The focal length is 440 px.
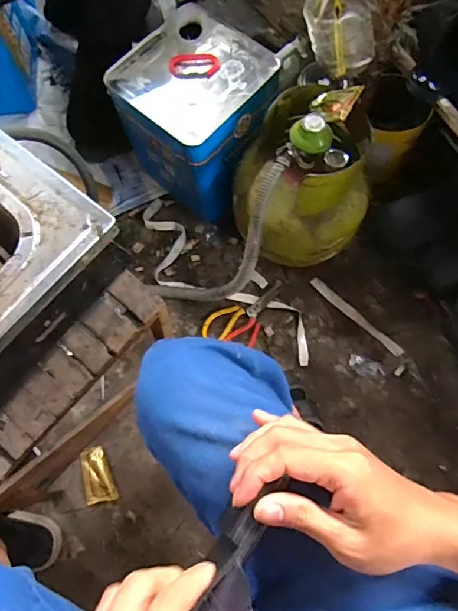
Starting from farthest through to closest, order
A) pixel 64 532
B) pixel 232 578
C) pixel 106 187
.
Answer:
pixel 106 187 → pixel 64 532 → pixel 232 578

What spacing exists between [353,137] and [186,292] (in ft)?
1.413

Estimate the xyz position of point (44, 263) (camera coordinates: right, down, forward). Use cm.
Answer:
(-17.8, -4.1, 42.8)

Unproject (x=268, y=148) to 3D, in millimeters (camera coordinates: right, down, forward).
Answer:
(68, -271, 769)

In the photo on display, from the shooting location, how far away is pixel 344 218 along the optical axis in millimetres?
795

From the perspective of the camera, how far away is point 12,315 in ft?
1.354

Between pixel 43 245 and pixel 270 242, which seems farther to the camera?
pixel 270 242

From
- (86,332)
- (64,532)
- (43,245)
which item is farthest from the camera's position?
(64,532)

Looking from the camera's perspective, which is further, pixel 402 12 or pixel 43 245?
pixel 402 12

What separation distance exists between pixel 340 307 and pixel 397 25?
0.488m

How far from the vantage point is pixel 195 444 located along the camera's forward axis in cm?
37.2

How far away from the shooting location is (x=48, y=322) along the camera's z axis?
455mm

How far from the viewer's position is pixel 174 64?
790 millimetres

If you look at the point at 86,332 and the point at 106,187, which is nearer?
the point at 86,332

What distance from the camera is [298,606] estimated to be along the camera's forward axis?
334 mm

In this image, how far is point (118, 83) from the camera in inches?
30.62

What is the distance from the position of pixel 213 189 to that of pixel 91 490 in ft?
2.110

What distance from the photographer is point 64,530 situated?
760mm

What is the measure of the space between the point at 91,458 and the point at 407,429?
0.588m

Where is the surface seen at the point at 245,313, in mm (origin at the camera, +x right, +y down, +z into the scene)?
(34, 16, 899)

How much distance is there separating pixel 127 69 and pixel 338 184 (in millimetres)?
429

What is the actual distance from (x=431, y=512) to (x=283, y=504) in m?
0.098

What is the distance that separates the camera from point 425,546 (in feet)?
0.925
